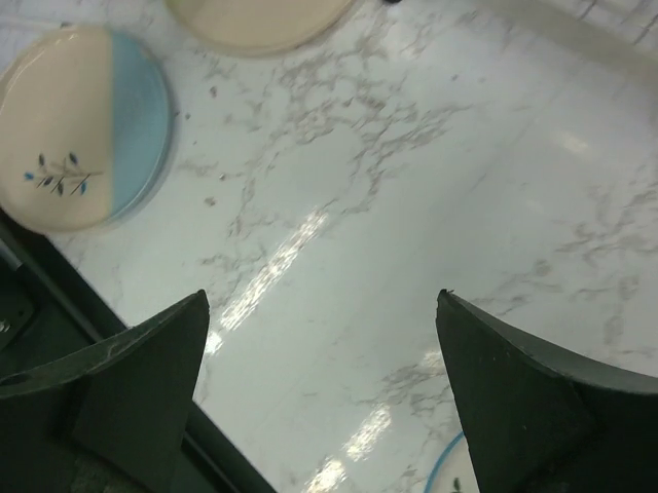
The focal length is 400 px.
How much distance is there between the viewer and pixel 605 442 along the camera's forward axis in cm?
6.0

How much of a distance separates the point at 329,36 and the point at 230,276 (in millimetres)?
232

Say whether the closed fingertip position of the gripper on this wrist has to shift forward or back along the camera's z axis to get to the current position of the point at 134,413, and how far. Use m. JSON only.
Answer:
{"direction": "back", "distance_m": 0.058}

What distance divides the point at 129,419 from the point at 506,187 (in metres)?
0.309

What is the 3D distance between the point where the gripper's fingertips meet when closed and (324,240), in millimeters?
196

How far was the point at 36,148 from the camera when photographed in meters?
0.406

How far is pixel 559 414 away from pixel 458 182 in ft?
0.906

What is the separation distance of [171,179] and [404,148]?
0.215 meters

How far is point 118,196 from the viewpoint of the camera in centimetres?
38.2

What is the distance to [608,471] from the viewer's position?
0.206ft

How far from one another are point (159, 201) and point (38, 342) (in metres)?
0.182

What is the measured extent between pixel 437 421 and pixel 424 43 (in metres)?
0.312

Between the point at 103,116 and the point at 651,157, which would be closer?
the point at 651,157

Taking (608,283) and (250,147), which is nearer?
(608,283)

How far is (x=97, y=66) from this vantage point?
15.69 inches

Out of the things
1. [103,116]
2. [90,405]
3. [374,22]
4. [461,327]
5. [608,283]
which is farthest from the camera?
[103,116]

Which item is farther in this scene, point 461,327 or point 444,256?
point 444,256

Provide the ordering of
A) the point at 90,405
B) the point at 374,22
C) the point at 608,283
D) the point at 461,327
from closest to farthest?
the point at 90,405
the point at 461,327
the point at 608,283
the point at 374,22

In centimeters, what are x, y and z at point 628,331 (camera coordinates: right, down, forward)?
(22.4, 6.2, 29.5)

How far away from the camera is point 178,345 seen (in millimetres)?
118

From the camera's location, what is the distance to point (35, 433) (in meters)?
0.061

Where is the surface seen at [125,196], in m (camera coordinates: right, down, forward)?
(-0.191, -0.048, 0.380)

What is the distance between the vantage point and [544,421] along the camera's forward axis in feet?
0.251

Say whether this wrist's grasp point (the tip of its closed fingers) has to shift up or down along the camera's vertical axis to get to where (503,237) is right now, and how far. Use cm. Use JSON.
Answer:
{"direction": "up", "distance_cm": 2.8}

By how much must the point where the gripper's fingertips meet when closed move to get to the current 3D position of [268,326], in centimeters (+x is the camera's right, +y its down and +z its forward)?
(-4.8, 4.7, 19.7)

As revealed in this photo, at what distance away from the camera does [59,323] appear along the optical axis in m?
0.384

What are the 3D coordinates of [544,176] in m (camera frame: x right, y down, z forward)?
(0.171, -0.056, 0.314)
